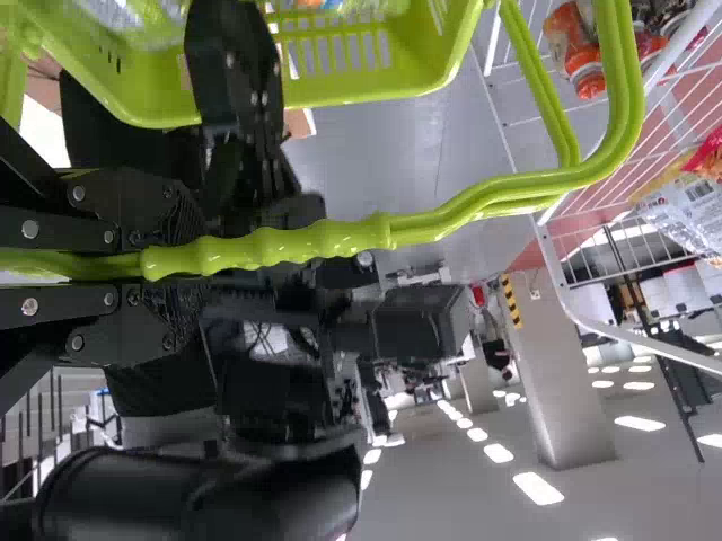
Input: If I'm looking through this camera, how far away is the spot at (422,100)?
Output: 73.4 in
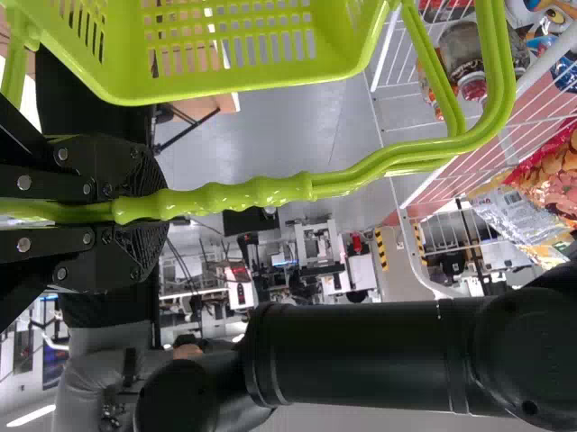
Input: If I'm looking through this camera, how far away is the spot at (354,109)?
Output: 84.3 in
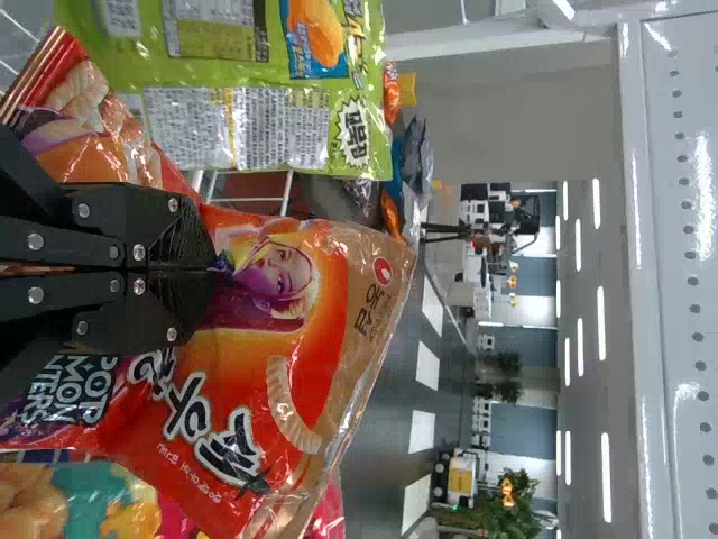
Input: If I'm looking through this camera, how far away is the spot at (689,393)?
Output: 9.3 in
